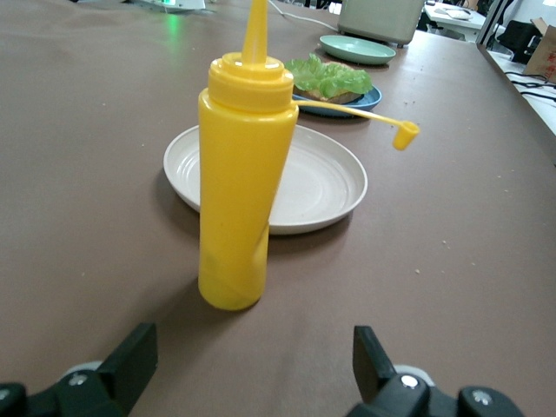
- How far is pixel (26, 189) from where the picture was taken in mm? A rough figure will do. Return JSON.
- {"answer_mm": 286}
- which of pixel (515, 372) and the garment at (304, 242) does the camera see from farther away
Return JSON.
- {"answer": null}
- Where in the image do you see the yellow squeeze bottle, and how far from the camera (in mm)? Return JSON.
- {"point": [242, 173], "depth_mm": 151}
